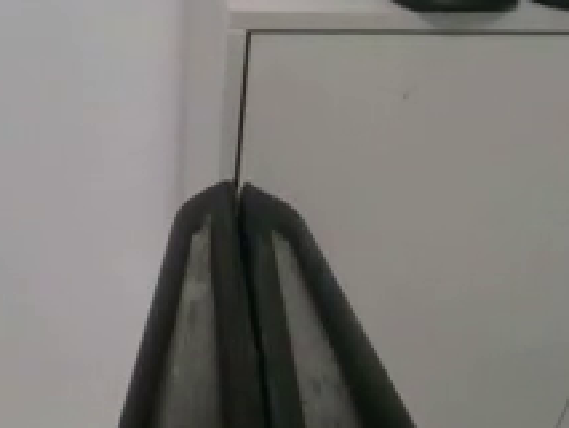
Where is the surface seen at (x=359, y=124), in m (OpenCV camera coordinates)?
(0.033, -0.041, 0.417)

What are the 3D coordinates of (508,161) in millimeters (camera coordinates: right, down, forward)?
(108, -25, 448)

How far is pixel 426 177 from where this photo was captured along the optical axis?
1.453 ft

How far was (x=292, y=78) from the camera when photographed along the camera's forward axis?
1.296ft

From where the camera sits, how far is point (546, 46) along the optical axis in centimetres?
41.6

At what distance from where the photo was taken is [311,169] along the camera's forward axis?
42.5 cm

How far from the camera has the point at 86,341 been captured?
2.607ft

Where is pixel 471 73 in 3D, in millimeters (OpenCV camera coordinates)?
(83, -64, 414)

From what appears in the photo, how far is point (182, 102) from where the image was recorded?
2.206ft

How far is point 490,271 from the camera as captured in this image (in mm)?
490

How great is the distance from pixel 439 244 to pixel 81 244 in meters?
0.366

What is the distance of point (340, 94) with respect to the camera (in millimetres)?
405

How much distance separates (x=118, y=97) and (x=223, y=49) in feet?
0.957

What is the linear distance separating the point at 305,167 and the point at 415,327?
0.135 m

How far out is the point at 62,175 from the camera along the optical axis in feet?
2.271
